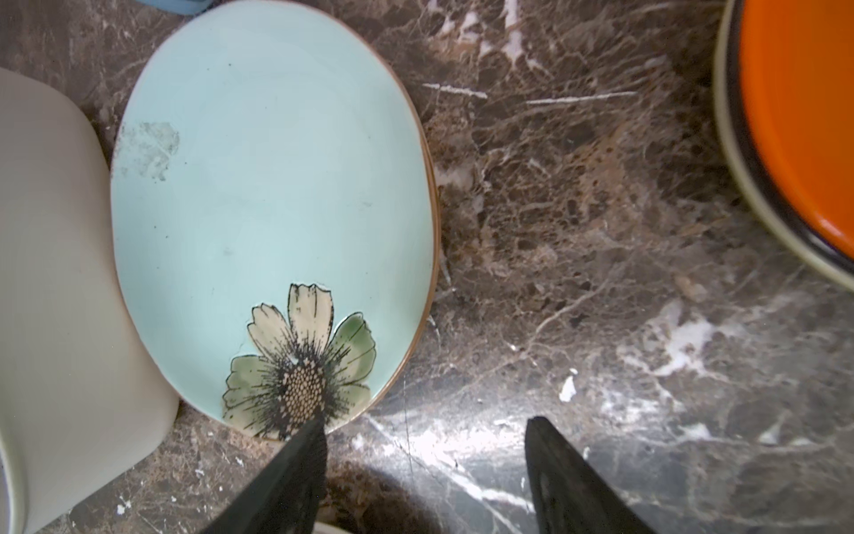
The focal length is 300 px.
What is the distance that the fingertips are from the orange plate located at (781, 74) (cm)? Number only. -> 13.8
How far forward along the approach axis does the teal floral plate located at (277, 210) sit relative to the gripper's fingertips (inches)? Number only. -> 3.6
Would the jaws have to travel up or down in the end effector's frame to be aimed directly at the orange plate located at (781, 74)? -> up
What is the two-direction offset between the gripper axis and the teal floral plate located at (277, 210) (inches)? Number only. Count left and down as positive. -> (3.0, -1.6)
